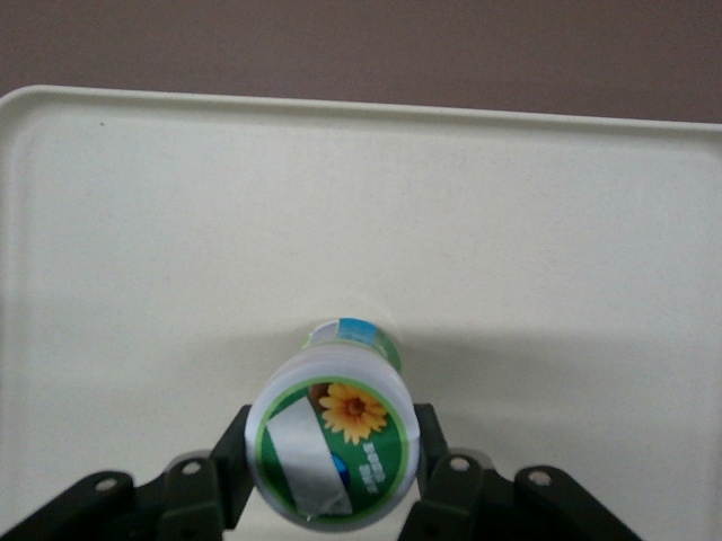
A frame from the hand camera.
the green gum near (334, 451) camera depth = 5.1 in
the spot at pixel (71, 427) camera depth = 8.9 in
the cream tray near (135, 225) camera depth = 8.8 in
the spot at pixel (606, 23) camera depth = 8.4 in
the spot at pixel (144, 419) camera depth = 8.9 in
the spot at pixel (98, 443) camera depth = 8.9 in
